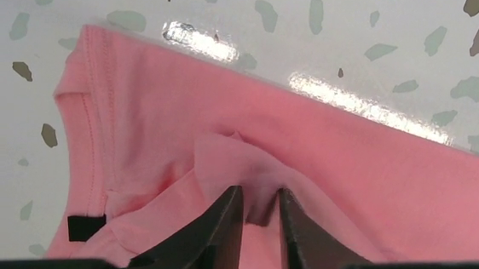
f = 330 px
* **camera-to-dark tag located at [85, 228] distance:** 196 millimeters
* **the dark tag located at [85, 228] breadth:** 19 millimeters
